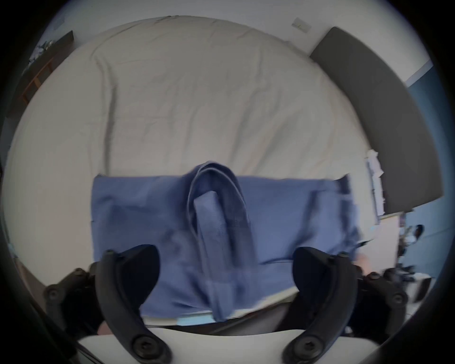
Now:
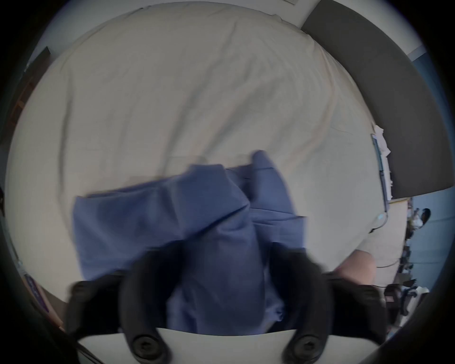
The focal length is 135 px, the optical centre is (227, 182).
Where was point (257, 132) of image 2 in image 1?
[288, 153]
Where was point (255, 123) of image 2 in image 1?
[286, 145]
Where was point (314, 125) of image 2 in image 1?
[323, 149]
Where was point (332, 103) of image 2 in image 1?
[336, 132]
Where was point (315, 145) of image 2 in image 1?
[323, 165]
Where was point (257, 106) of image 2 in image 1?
[286, 133]
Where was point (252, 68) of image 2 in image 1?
[280, 100]
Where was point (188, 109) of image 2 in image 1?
[241, 127]
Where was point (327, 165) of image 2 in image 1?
[331, 180]
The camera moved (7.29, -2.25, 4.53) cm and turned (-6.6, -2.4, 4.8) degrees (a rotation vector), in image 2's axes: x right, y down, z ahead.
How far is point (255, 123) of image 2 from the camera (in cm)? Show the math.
In image 1: (286, 145)
Lens distortion: too large to triangulate
Depth by eye: about 16.7 cm
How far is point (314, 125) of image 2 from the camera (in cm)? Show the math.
In image 1: (323, 149)
Lens distortion: too large to triangulate
Depth by eye: about 19.9 cm
